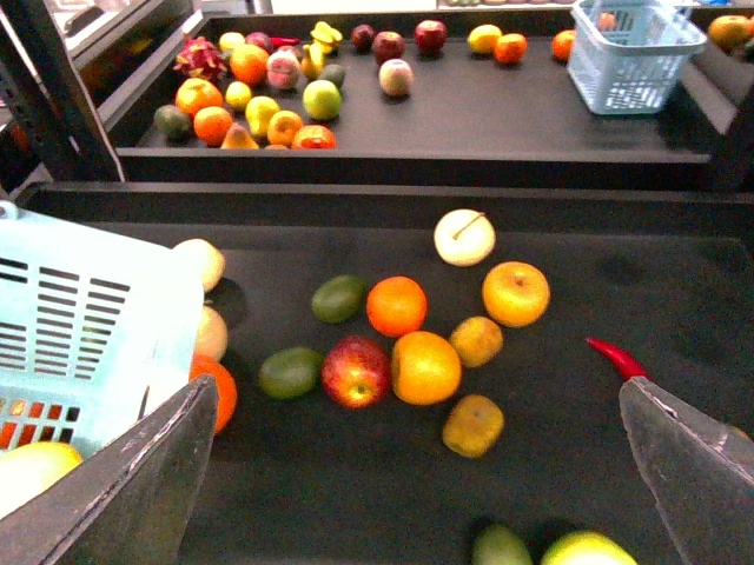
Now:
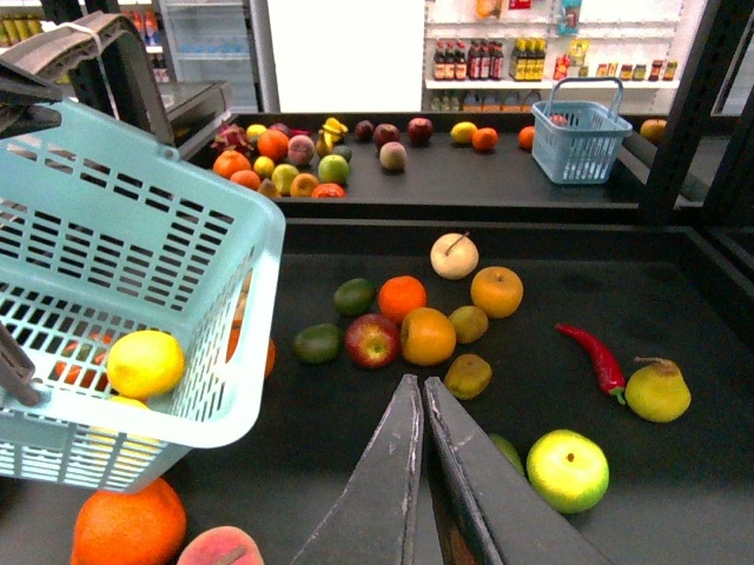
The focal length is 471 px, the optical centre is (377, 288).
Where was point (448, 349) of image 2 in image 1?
[450, 387]
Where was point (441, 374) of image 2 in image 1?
[440, 420]
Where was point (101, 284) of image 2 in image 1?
out of view
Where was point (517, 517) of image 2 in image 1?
on the gripper
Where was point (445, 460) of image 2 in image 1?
on the gripper
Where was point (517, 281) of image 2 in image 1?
[541, 282]
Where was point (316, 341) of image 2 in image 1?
[287, 373]
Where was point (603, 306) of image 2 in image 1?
[648, 307]
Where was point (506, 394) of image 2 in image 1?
[519, 446]
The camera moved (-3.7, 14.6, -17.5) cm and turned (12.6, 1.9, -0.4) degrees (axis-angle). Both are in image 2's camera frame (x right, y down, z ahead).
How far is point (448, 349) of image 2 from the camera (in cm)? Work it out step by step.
Same point in image 1: (450, 387)
Lens distortion: small
Corrected for the turn = (450, 387) rotated by (-12.6, -1.9, 0.4) degrees = (438, 502)
Parallax in y = 502 - 349 = 153 px
Pixels from centre = 502 - 288 = 214 px
Depth = (focal length * move down - pixels from centre * move ahead) / parallax = (471 * 14.6 - 214 * (-17.5)) / 153 = (6876.6 - (-3745)) / 153 = 10621.6 / 153 = 69.4 cm
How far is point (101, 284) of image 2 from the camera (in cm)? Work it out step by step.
Same point in image 1: out of view, so can't triangulate
Depth by eye ~ 53.9 cm
